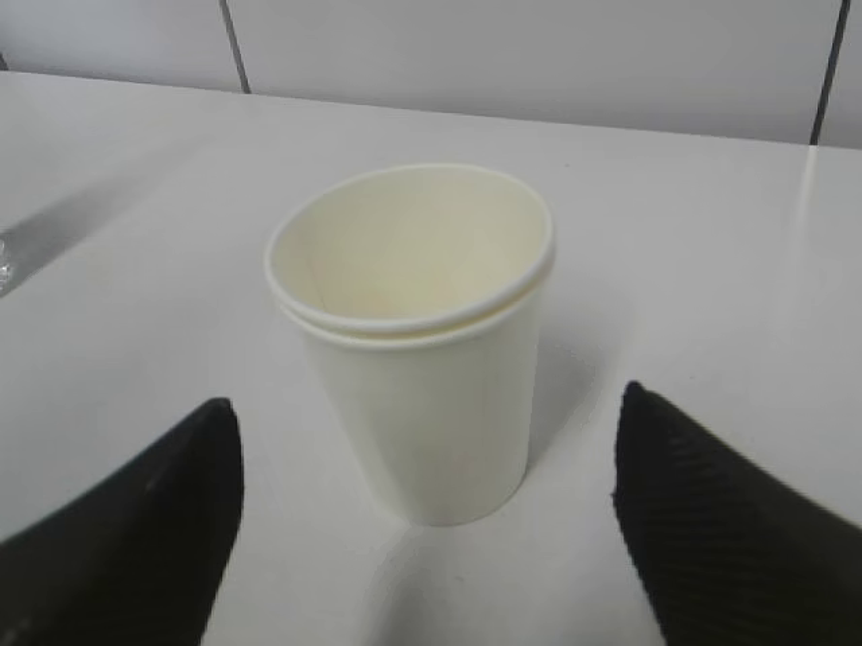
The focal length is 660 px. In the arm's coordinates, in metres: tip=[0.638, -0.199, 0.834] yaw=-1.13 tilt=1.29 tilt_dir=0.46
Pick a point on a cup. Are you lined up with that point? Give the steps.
Cup: at (414, 338)
Going straight down, the gripper lands at: (452, 631)
Gap right in the picture ≈ -0.002 m
Gap up in the picture ≈ 0.028 m
Picture right, in the arm's axes = (cos(yaw), sin(yaw)) = (cos(-1.13), sin(-1.13)) = (0.427, -0.904)
Picture up, in the arm's axes = (-sin(yaw), cos(yaw)) = (0.904, 0.427)
Move = gap right × picture right + gap up × picture up = -0.002 × (0.427, -0.904) + 0.028 × (0.904, 0.427) = (0.024, 0.014) m
Target = tip + move = (0.638, -0.199) + (0.024, 0.014) = (0.662, -0.185) m
Length of the move = √(0.024² + 0.014²) = 0.028 m
Lined up (within 0.02 m)? 0.028 ≥ 0.02, so no
